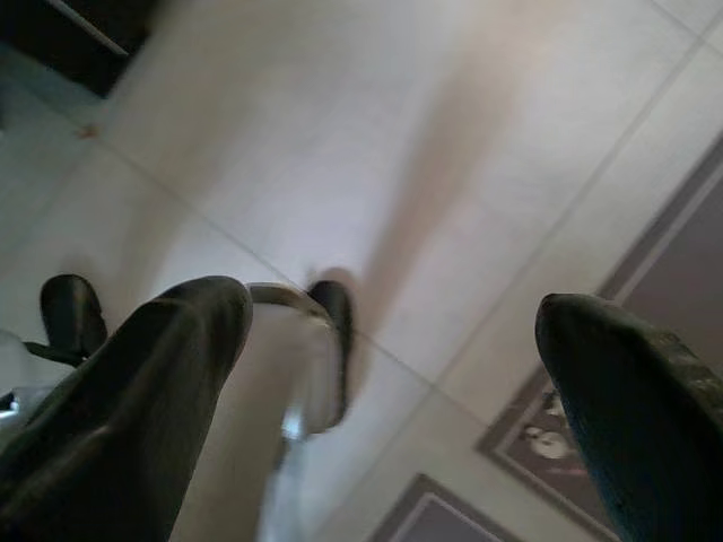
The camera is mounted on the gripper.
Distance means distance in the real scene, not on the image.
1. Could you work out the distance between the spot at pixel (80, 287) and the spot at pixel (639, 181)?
Roughly 30.0 inches in a straight line.
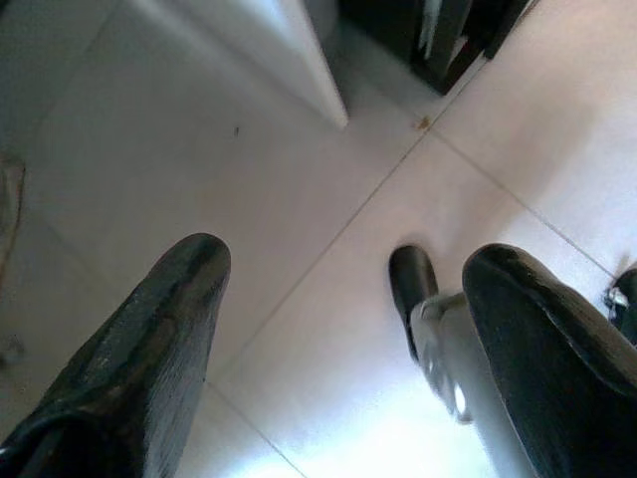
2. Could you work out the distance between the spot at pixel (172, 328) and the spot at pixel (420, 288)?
Roughly 21.4 inches in a straight line.
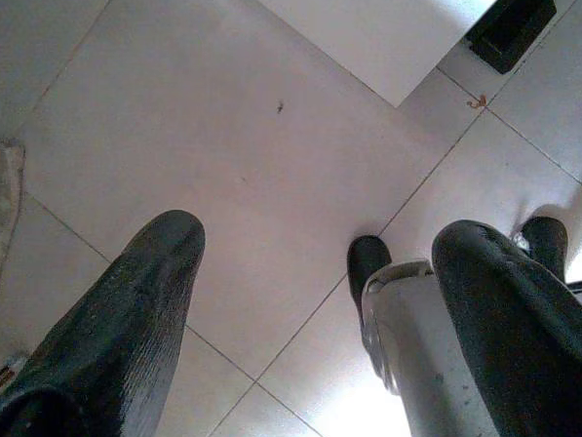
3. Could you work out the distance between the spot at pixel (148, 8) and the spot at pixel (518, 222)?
Roughly 26.2 inches in a straight line.
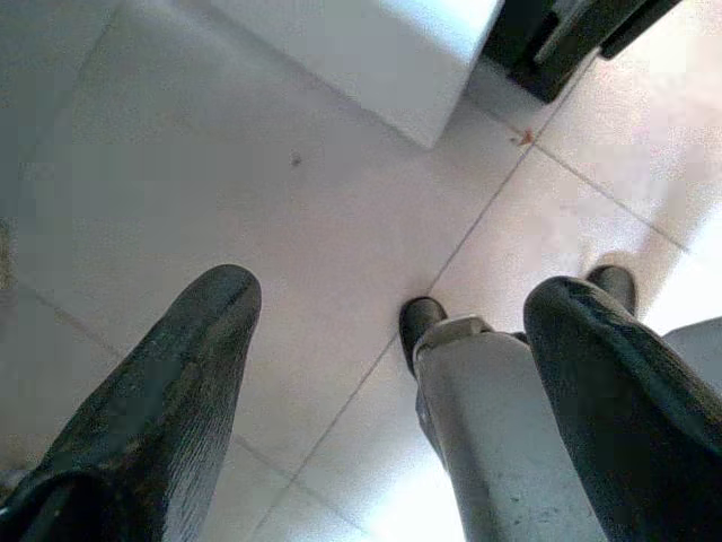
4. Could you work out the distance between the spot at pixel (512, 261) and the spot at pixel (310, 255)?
Roughly 10.5 inches in a straight line.
